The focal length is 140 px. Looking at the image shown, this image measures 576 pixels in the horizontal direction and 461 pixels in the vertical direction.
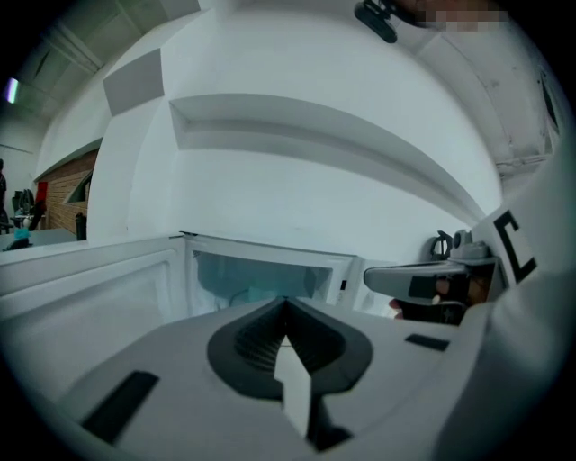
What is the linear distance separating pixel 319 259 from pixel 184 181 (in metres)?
0.598

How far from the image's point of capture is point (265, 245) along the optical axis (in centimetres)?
23.8

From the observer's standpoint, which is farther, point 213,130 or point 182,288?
point 213,130

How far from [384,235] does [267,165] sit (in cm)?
63.0

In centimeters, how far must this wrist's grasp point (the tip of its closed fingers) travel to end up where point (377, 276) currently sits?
8.3

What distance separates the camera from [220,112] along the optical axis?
1.359 ft

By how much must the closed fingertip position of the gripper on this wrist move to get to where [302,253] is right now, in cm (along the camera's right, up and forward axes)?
(1.8, 1.1, 13.6)

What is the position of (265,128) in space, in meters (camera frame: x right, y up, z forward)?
(-0.095, 0.431, 0.489)

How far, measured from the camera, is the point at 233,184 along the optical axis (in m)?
0.493

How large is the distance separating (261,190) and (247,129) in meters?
0.281

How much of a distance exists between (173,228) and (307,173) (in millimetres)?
608

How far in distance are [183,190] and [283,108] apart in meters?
0.510

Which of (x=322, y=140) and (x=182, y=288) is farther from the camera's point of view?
(x=322, y=140)

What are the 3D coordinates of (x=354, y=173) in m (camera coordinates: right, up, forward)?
(0.294, 0.256, 0.547)

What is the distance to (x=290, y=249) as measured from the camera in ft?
0.797

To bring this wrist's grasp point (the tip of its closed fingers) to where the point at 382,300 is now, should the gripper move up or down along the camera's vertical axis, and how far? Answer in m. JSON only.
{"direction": "down", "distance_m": 0.101}

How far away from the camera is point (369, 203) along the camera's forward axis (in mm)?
566

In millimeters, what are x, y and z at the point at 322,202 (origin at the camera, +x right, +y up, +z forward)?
(140, 116, 540)

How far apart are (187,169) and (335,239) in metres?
0.694

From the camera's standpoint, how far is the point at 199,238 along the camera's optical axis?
0.732 feet

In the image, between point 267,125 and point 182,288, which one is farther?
point 267,125

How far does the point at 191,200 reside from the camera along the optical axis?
18.76 inches

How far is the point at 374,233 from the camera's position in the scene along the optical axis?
58.0 centimetres

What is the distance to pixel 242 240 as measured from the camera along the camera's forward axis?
23.3 cm

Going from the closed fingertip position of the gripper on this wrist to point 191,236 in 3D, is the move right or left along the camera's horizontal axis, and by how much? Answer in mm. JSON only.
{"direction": "left", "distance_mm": 186}
